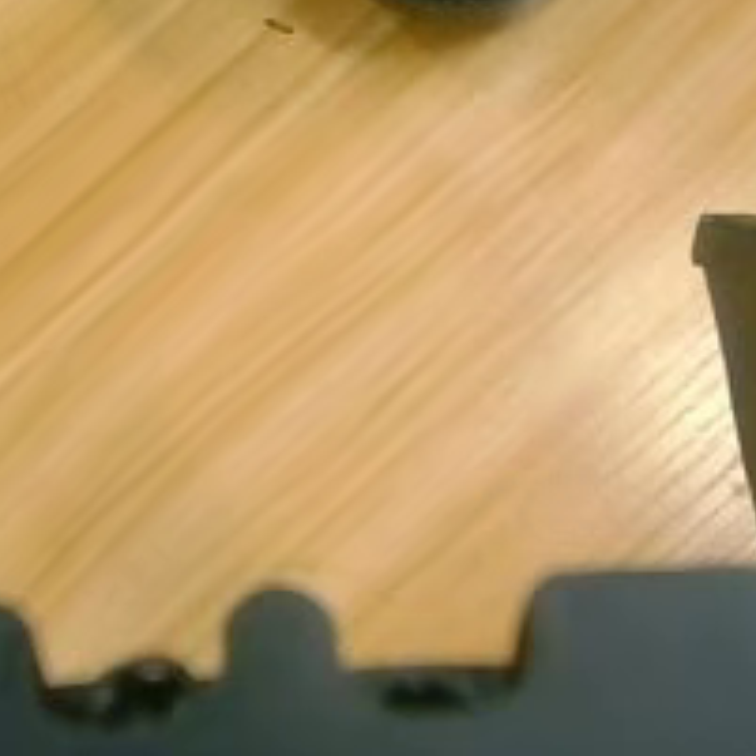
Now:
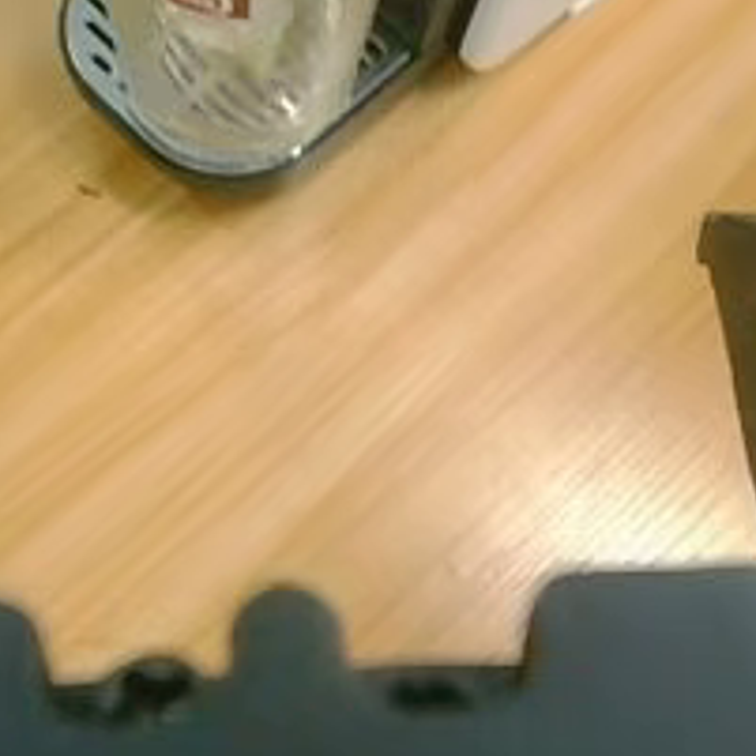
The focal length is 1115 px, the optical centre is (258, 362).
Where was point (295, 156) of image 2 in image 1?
out of view
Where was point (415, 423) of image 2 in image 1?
[692, 305]
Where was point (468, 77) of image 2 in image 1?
out of view
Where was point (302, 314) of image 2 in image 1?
[547, 171]
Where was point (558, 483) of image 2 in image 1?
out of view
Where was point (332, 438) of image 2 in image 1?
[587, 325]
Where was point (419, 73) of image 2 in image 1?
out of view
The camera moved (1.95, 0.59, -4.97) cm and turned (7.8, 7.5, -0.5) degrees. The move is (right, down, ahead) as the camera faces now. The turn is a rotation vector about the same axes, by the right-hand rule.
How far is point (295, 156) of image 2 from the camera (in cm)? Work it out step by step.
Same point in image 1: out of view, so can't triangulate
Depth ≈ 30.1 cm
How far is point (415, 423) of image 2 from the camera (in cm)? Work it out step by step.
Same point in image 1: (692, 305)
Lens distortion: small
Corrected for the turn = (692, 305) rotated by (-7.8, -7.5, 0.5) degrees = (532, 460)
Disparity in x = 532 − 415 = 117 px
Pixels from centre = 532 − 258 = 274 px
Depth = (focal length × move right − pixels from centre × move ahead) ÷ disparity = (1115 × 1.95 − 274 × (-4.97)) ÷ 117 = (2174.25 − (-1361.78)) ÷ 117 = 3536.03 ÷ 117 = 30.2 cm
